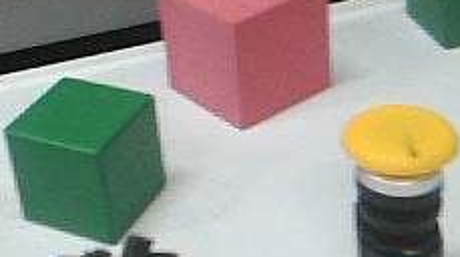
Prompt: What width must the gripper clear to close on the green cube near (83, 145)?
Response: around 0.07 m

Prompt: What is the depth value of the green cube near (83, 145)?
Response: around 0.40 m

